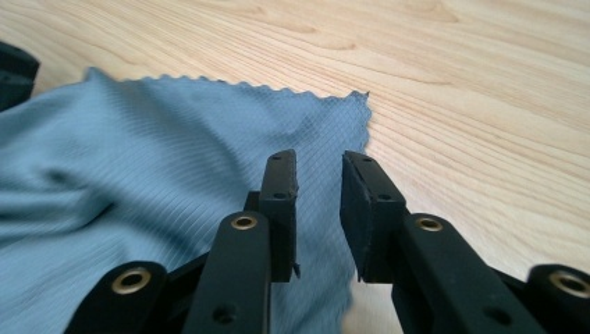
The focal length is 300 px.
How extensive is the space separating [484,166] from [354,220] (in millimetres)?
100

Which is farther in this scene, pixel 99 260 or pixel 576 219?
pixel 576 219

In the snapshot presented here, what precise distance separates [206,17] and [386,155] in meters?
0.176

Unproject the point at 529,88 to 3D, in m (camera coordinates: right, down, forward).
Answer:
(0.135, -0.045, 0.173)

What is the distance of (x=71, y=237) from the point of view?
0.123 m

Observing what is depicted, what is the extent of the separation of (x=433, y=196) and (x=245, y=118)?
0.107m

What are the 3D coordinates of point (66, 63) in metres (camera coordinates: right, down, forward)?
(-0.165, -0.075, 0.217)

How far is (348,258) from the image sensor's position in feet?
0.428

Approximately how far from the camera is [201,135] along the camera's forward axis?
0.154m

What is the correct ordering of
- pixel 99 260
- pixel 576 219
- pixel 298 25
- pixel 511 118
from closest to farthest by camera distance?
1. pixel 99 260
2. pixel 576 219
3. pixel 511 118
4. pixel 298 25

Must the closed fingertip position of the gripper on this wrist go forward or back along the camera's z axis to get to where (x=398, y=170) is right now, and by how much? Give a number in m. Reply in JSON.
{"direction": "forward", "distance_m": 0.039}

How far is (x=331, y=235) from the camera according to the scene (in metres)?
0.127

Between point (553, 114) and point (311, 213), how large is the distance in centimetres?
14.5

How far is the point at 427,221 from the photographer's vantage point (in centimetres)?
7.2

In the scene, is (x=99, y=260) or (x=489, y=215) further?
(x=489, y=215)

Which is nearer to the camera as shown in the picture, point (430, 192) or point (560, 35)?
point (430, 192)

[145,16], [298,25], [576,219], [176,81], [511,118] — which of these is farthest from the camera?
[145,16]

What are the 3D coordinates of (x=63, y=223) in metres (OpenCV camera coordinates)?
(-0.091, 0.022, 0.118)

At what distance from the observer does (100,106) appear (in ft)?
0.469

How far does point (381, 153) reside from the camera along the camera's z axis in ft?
0.516

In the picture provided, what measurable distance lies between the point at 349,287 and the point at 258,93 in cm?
11.8

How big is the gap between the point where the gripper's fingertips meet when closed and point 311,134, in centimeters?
5.7

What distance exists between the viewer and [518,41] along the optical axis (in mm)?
194

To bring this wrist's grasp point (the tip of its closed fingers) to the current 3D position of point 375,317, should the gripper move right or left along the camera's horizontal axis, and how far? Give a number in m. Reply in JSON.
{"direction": "right", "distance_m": 0.023}

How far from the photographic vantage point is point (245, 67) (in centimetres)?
19.9

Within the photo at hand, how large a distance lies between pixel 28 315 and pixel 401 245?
15.5cm

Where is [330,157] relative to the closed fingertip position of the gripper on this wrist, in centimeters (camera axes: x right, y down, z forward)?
(0.9, -1.1, 4.1)
